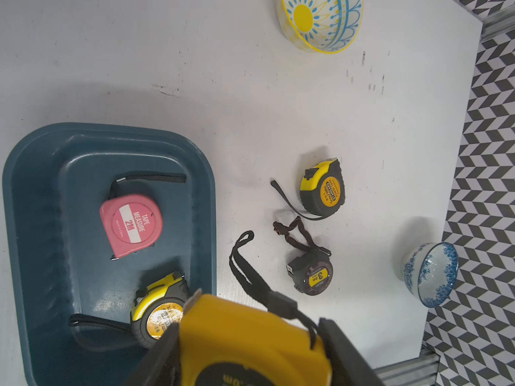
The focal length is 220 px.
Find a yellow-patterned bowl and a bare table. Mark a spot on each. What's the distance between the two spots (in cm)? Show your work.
Yellow-patterned bowl: pixel (323, 17), depth ≈ 32.1 cm
Bare table: pixel (248, 90), depth ≈ 31.3 cm
Offset across the image ≈ 14.8 cm
Depth offset = 32.1 - 31.3 = 0.8 cm
Distance = √(offset across the image² + depth offset²) = √(14.8² + 0.8²) = 14.8 cm
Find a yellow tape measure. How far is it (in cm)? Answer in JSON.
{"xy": [251, 339], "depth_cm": 7.8}
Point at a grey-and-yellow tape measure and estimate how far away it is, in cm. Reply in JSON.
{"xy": [321, 187], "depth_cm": 31.9}
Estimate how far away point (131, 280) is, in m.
0.274
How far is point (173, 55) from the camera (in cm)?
27.3
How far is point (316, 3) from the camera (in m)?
0.316
